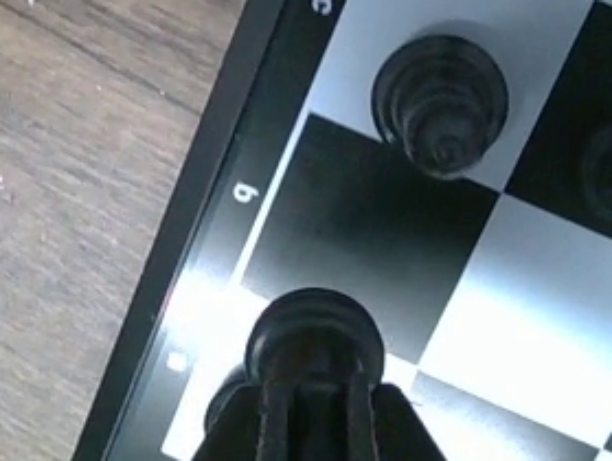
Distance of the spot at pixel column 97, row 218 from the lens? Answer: approx. 15.7 cm
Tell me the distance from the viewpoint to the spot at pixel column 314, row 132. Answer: approx. 13.1 cm
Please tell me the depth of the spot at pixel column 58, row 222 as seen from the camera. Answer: approx. 15.9 cm
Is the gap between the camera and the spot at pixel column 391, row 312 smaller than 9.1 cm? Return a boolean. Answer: false
